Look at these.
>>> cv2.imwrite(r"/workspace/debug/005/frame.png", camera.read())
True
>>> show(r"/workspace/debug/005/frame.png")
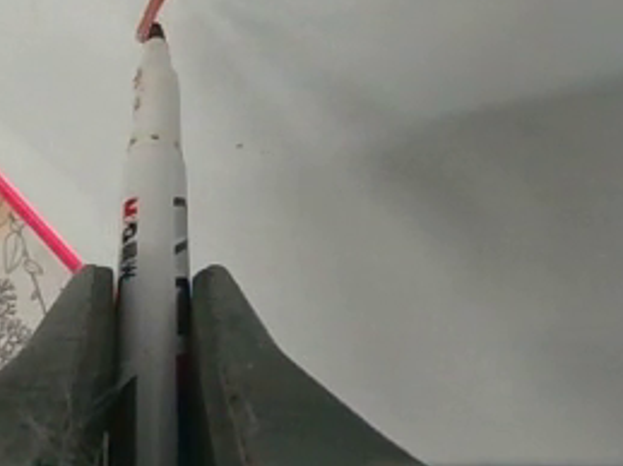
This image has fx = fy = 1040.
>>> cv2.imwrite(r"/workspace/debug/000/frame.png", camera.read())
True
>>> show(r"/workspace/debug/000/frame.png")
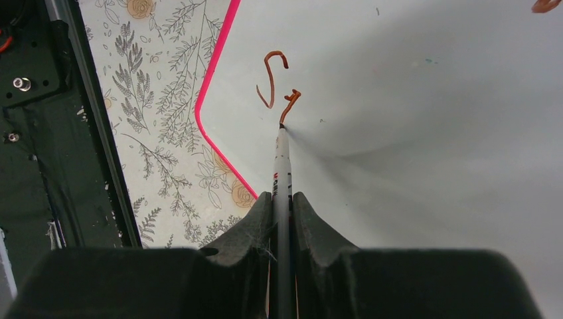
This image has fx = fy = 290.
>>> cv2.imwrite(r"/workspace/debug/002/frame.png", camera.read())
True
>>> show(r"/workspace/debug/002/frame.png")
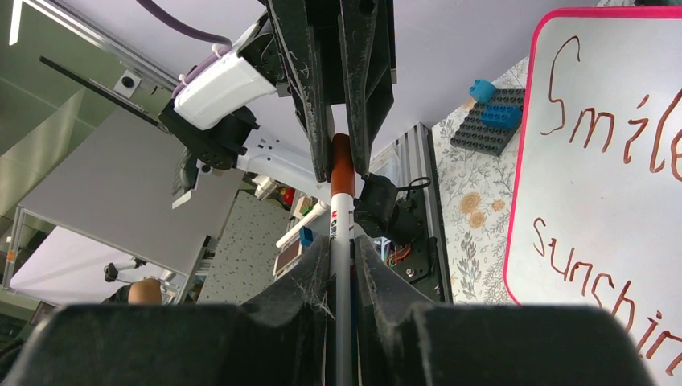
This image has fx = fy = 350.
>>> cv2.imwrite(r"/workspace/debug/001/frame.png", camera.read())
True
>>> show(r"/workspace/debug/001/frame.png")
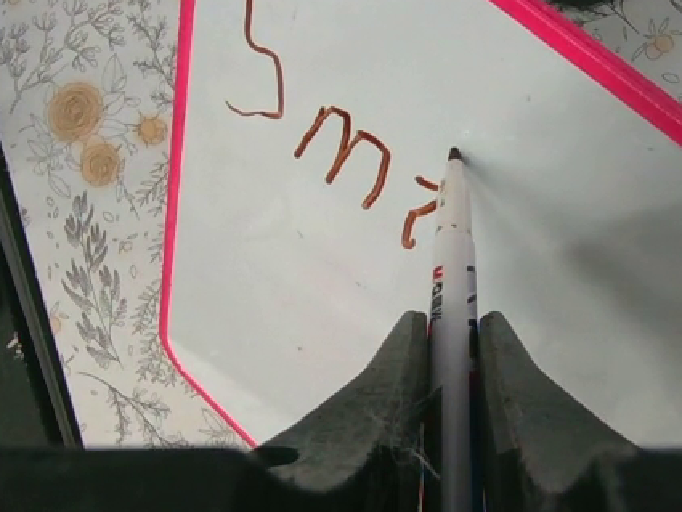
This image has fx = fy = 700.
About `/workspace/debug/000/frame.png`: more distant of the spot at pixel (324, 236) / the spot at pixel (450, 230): spot at pixel (450, 230)
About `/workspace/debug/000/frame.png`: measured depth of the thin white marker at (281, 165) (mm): 154
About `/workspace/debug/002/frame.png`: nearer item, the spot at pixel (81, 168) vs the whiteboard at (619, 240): whiteboard at (619, 240)
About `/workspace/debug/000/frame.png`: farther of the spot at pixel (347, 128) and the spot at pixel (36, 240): spot at pixel (36, 240)
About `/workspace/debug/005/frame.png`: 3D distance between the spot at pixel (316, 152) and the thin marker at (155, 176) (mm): 57
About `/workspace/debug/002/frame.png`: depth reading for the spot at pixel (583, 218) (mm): 271
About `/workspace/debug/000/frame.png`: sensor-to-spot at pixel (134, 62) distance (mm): 284
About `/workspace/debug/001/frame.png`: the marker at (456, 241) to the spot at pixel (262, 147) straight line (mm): 107
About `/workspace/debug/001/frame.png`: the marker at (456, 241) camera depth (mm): 156
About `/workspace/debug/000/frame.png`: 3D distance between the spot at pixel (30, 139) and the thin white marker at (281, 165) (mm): 290
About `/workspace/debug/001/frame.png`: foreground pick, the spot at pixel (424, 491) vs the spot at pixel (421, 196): spot at pixel (424, 491)
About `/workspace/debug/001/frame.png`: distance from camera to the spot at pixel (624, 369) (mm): 177
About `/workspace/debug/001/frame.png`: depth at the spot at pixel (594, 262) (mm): 166
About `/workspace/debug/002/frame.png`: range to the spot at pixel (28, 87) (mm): 3079
